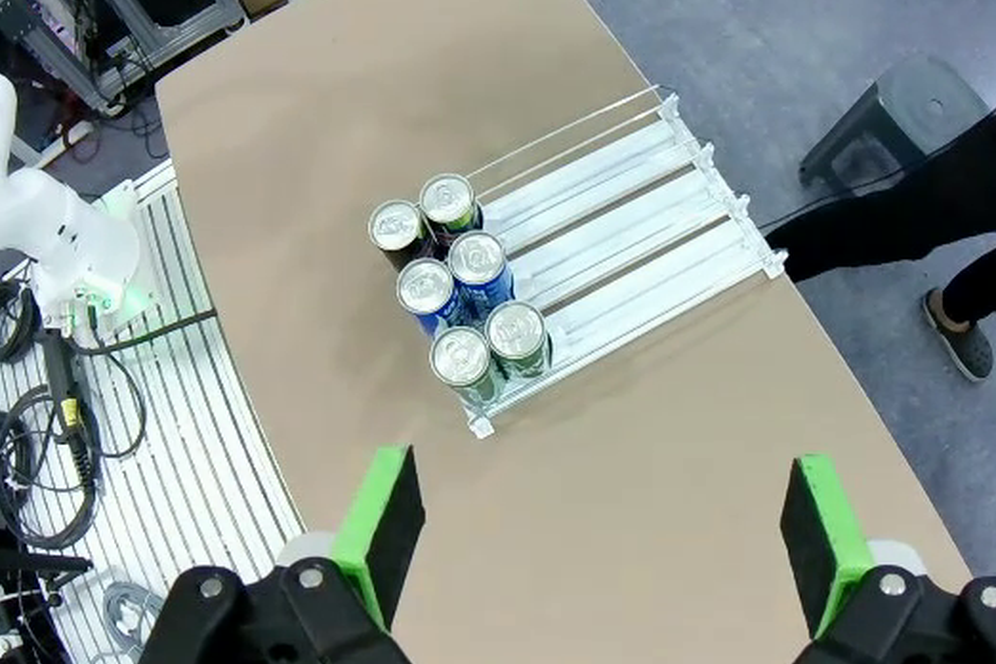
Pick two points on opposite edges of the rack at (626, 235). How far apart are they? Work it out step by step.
True size ≈ 23.2 cm
Opposite edges: (532, 168), (628, 342)
Size in pixels = sqrt((628 - 532)^2 + (342 - 168)^2) = 199 px
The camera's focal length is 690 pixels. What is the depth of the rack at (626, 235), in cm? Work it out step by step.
Depth = focal length * true size / size in pixels = 690 * 23.2 / 199 = 80.4 cm
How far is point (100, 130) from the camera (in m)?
1.790
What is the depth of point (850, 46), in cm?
194.2
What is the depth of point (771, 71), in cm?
190.4
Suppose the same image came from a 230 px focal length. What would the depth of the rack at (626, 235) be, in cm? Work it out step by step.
Depth = focal length * true size / size in pixels = 230 * 23.2 / 199 = 26.8 cm
